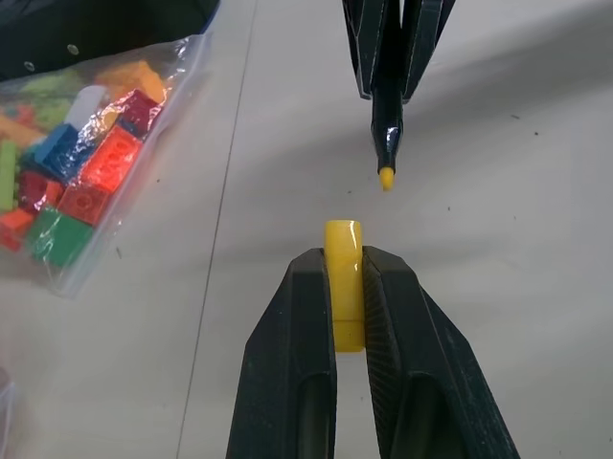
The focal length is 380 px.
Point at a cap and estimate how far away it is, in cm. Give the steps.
Pixel: (345, 277)
Endpoints: (342, 220), (346, 351)
Size in pixels = sqrt((346 - 342)^2 + (351 - 220)^2) = 131 px
Physical size ≈ 3.2 cm
Depth = focal length * physical size / size in pixels = 380 * 3.2 / 131 = 9.3 cm
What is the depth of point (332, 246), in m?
0.095
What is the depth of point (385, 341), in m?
0.068
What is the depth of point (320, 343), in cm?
6.5
